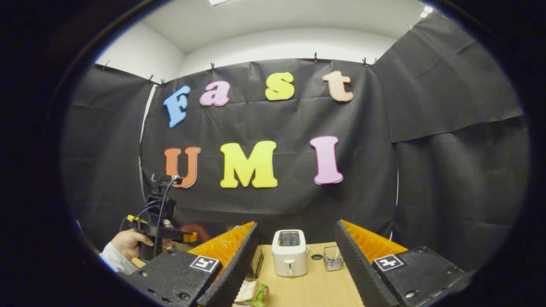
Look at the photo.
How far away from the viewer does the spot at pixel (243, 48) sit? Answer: Depth: 1132mm.
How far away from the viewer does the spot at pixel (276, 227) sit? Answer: Depth: 823mm.
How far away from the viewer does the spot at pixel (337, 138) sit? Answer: Depth: 857mm.
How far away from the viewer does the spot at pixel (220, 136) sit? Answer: Depth: 977mm.
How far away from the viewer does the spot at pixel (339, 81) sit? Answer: Depth: 919mm.
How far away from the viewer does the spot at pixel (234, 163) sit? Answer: Depth: 935mm.
